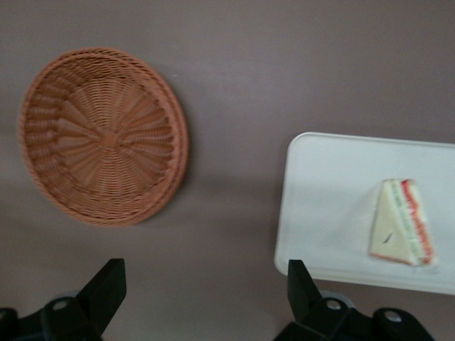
I need the approach-axis distance from the fingertips to the tray near (320, 206). Approx. 320 mm.
Please say if the tray near (320, 206) is on the left or right of the tool. Right.
